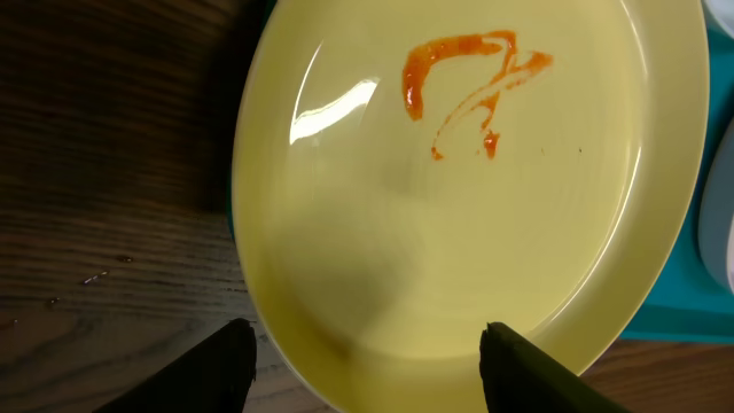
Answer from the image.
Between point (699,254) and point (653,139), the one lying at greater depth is point (699,254).
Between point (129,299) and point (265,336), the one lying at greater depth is point (265,336).
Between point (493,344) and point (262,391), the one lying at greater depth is point (262,391).
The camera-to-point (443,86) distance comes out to 12 cm.
